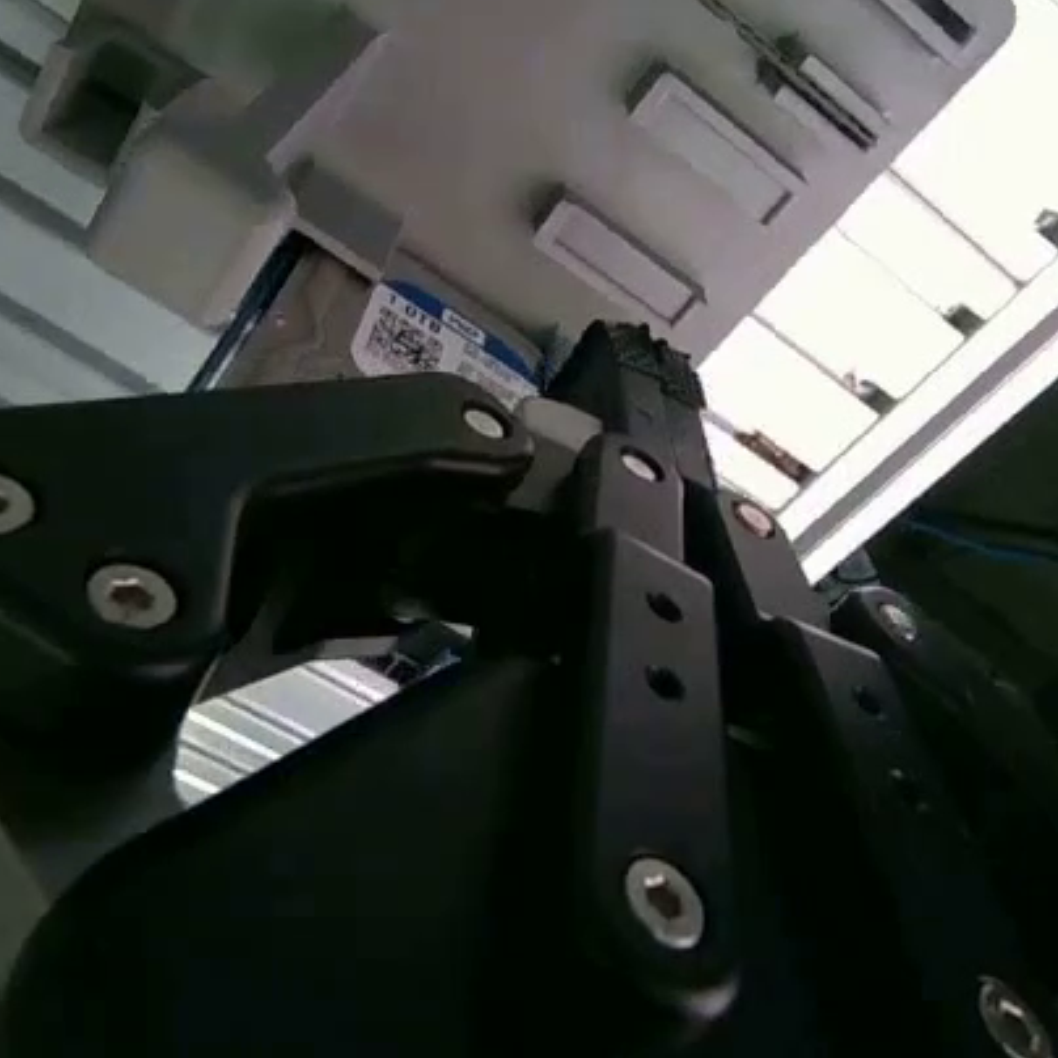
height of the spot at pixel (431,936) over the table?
0.277 meters
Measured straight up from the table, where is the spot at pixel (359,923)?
0.277 meters
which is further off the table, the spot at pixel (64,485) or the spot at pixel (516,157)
The spot at pixel (64,485)
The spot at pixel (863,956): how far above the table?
0.271 meters
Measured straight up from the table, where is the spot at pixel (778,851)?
0.260 meters
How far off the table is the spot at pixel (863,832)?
0.262 meters
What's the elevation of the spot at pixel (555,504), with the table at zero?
0.222 meters
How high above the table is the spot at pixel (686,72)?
0.000 meters
